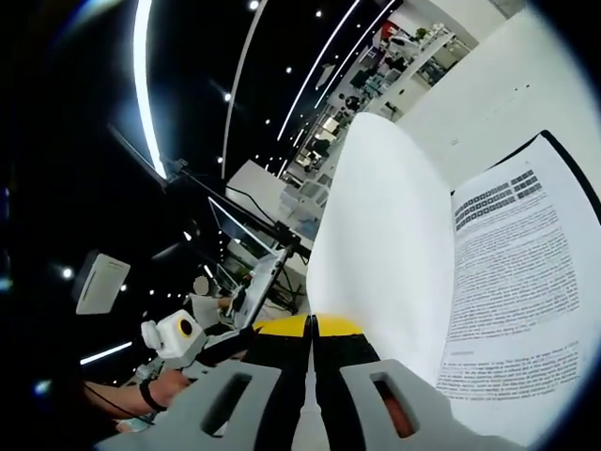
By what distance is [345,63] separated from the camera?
435.0 cm

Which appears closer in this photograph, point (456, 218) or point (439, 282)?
point (439, 282)

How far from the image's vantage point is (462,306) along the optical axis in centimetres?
13.4

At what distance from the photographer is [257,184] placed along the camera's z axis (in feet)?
15.069

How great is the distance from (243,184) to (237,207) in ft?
13.812

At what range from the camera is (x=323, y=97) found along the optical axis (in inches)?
195.00

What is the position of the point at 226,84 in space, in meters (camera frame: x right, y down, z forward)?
(-1.288, -2.304, 2.323)

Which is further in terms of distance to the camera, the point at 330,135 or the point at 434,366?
the point at 330,135

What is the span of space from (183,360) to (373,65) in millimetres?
5322

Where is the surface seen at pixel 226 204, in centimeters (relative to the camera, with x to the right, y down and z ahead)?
(-27.8, -8.7, 63.6)

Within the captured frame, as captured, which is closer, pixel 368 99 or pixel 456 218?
pixel 456 218

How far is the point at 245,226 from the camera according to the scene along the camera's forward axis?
19.12 inches

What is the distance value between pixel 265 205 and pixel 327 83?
164.43 inches

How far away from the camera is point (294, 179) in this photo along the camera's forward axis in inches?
208.74

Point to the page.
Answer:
(385, 244)

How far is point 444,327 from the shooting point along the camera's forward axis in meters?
0.139

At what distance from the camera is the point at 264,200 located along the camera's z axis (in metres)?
4.437

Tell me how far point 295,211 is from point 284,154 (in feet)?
7.456
